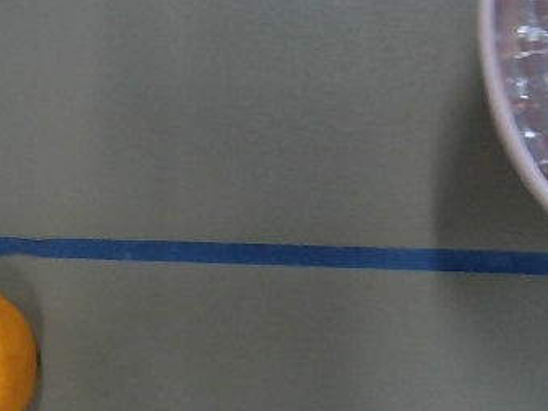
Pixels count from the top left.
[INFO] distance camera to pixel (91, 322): 359 mm
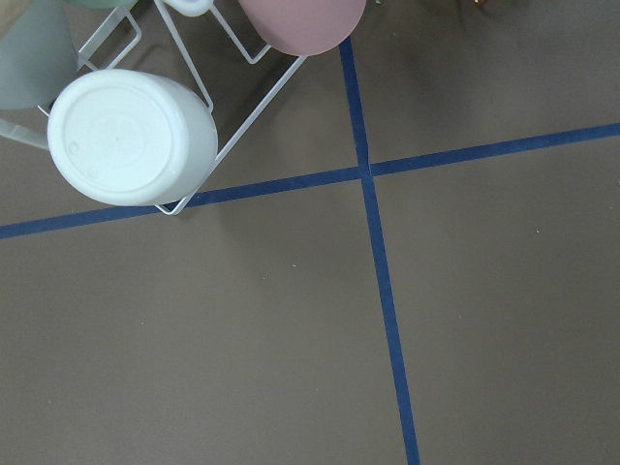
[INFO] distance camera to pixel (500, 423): 355 mm
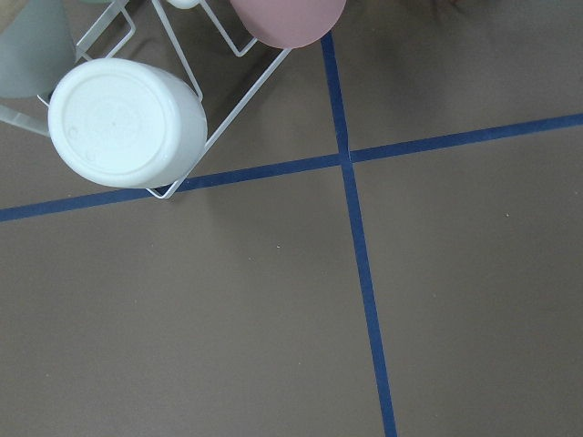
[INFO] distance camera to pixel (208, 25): 344 mm
